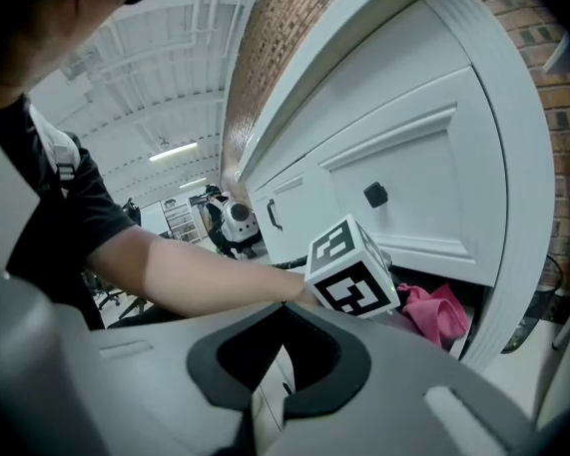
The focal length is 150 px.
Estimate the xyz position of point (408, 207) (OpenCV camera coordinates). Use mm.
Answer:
(157, -27, 160)

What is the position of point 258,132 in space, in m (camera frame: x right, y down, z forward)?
(-0.073, -0.261, 0.368)

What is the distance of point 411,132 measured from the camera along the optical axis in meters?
0.119

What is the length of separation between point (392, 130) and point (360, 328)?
7.92 inches

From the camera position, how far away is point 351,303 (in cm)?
12.2

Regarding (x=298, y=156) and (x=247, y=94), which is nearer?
(x=298, y=156)

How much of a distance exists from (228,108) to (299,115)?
2.885 metres

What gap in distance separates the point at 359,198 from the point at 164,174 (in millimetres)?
5962

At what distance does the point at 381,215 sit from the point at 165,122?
403.8 centimetres

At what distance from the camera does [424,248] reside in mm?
152

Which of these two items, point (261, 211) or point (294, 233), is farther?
point (261, 211)

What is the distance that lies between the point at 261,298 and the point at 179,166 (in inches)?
229.48

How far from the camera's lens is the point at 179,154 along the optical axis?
372.1cm

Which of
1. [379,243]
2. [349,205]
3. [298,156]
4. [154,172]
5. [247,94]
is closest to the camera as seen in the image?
[379,243]

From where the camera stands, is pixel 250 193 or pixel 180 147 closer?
pixel 250 193

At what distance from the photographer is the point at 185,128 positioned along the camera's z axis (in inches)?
109.98

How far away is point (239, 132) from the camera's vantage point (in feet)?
6.834

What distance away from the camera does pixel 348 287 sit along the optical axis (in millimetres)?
119

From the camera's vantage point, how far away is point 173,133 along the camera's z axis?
108.90 inches

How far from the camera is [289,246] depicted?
58.0 centimetres

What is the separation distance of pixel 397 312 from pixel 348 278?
10.7cm

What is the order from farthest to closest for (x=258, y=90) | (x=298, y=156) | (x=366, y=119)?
(x=258, y=90), (x=298, y=156), (x=366, y=119)

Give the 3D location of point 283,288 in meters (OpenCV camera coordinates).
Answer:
(-0.002, 0.072, 0.170)
